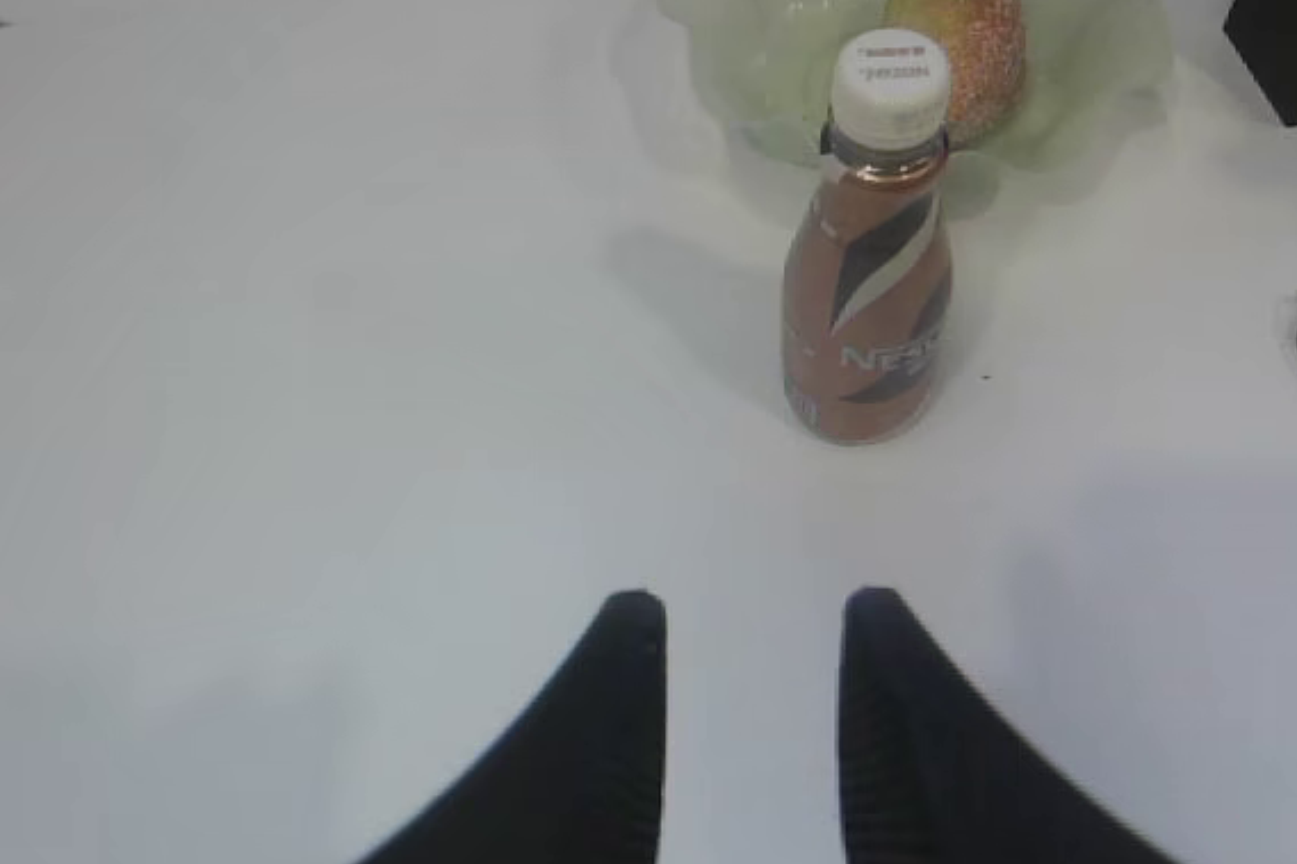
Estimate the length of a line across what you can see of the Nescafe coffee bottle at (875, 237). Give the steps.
Physical span ≈ 4.6 cm
Edge pixels: (798, 237), (944, 237)
Span in pixels = 944 − 798 = 146 px
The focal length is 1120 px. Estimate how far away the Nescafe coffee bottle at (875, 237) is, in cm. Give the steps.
Distance from the camera = focal length × physical span / span in pixels = 1120 × 4.6 / 146 = 35.3 cm
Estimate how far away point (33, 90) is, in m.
0.56
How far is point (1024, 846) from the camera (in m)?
0.07
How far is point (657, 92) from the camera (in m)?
0.54
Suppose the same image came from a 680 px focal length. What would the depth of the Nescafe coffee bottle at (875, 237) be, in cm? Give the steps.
Distance from the camera = focal length × physical span / span in pixels = 680 × 4.6 / 146 = 21.4 cm
